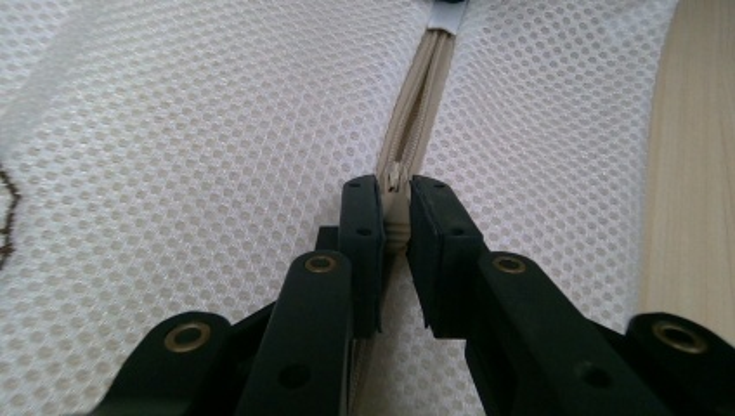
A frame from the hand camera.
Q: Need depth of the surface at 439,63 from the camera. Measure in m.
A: 0.137
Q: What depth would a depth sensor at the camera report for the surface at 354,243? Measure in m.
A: 0.074
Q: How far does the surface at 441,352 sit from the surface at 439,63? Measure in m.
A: 0.099
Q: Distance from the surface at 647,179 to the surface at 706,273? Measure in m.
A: 0.036
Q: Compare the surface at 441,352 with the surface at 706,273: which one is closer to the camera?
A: surface at 441,352
